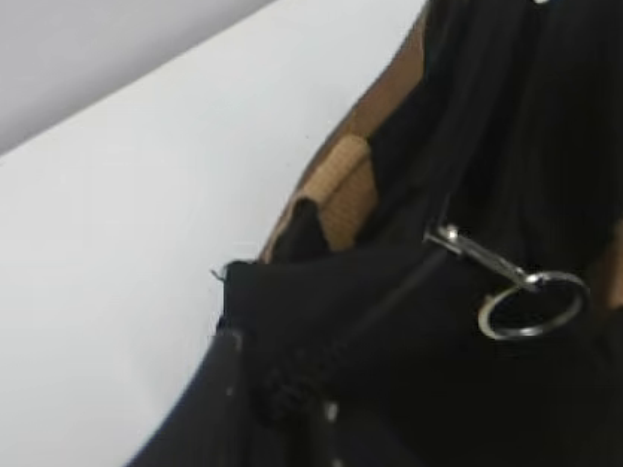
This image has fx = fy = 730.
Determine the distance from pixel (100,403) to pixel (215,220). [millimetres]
119
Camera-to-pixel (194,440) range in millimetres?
85
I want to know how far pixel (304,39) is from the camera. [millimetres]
504
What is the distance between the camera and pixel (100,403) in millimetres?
361
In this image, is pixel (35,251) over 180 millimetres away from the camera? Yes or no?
yes
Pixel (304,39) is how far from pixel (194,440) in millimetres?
448
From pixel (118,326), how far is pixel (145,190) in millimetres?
92
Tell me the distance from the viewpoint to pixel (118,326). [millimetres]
385
